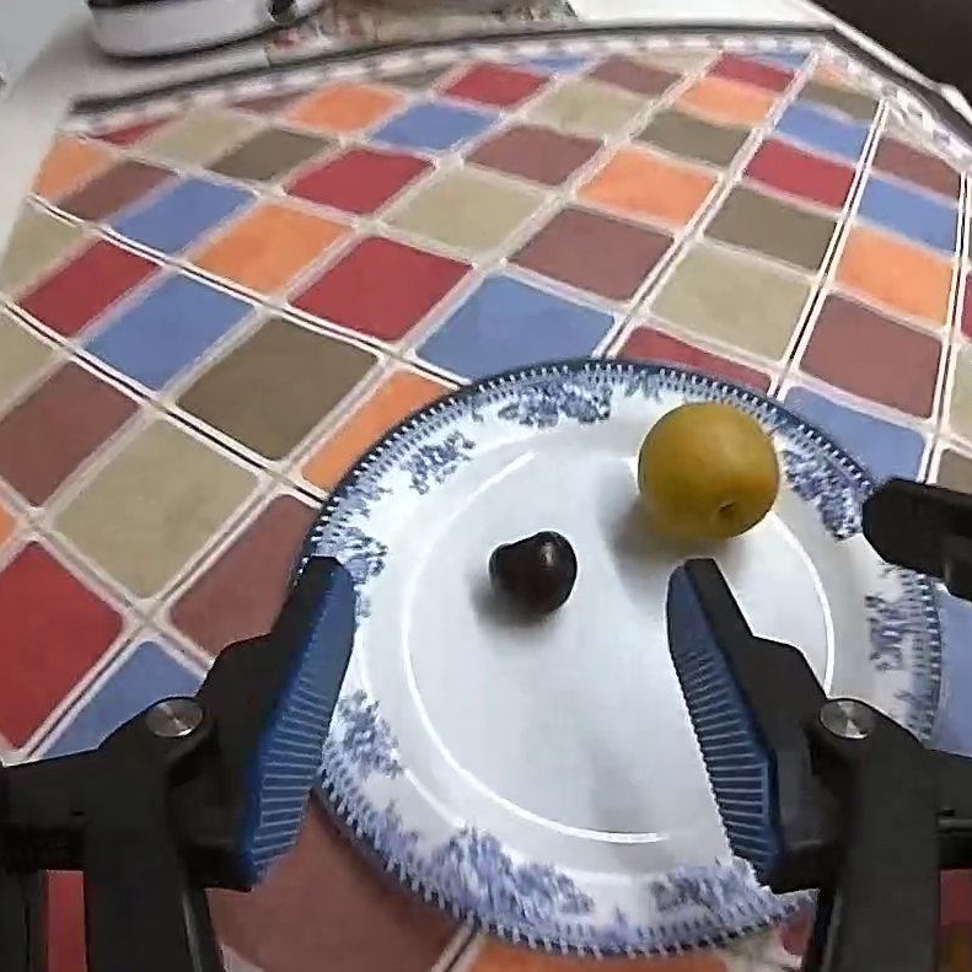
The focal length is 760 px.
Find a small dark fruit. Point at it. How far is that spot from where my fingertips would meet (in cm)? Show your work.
Where the fingertips would meet: at (508, 581), depth: about 13.1 cm
Small dark fruit: at (536, 573), depth: about 22.8 cm
Forward = object depth - fingertip depth = 22.8 - 13.1 = 9.7 cm
Right of the fingertips: about 0.8 cm
Down from the fingertips: about 2.3 cm
Straight-line distance = sqrt(forward^2 + right^2 + down^2) = sqrt(9.7^2 + 0.8^2 + 2.3^2) = 10.0 cm
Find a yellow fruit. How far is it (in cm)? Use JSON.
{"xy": [705, 472], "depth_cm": 23.3}
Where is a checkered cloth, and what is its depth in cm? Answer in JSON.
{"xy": [396, 284], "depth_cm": 36.1}
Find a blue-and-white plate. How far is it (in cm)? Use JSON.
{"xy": [618, 852], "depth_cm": 18.1}
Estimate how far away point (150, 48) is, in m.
0.567
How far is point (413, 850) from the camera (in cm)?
17.7
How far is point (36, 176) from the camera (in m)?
0.454
